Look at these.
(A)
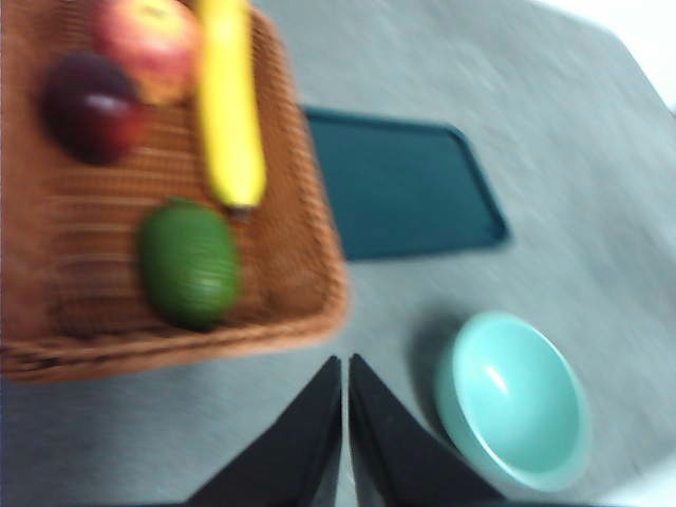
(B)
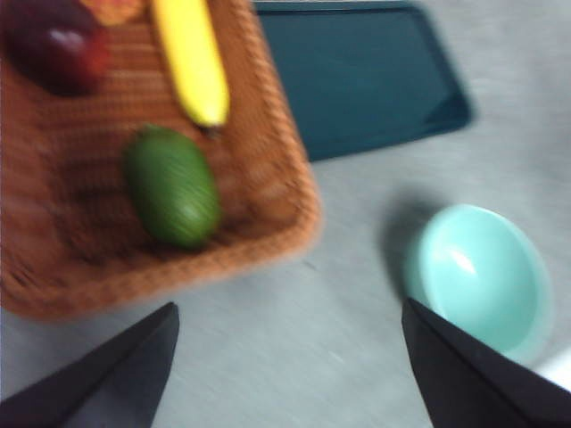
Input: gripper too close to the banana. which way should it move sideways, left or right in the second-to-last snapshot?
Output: right
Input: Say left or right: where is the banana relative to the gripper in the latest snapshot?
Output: left
